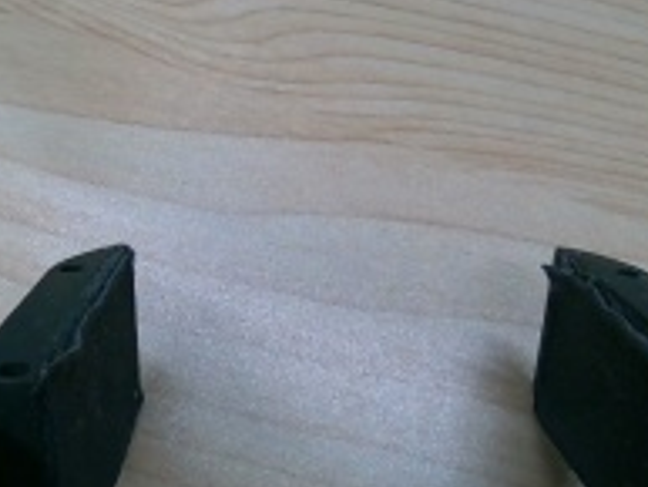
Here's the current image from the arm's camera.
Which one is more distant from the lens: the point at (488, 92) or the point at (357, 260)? The point at (488, 92)
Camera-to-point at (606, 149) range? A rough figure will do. 5 in
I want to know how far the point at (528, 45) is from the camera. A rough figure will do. 6 in
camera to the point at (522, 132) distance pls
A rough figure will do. 5 in
